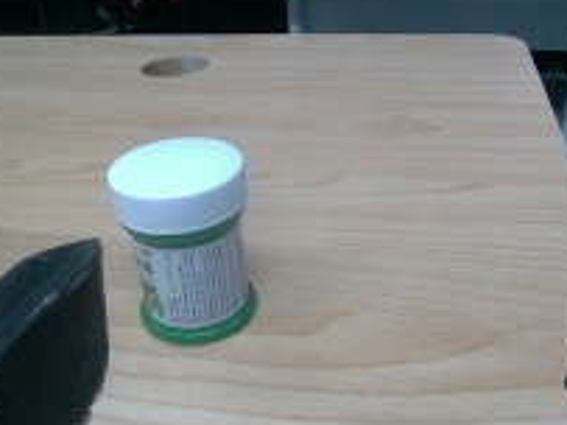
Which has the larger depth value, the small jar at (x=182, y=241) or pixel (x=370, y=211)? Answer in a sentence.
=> My answer is pixel (x=370, y=211).
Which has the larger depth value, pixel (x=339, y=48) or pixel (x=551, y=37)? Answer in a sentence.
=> My answer is pixel (x=551, y=37).
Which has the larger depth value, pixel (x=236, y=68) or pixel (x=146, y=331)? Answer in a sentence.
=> My answer is pixel (x=236, y=68).
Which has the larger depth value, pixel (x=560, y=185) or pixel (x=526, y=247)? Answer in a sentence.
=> My answer is pixel (x=560, y=185).
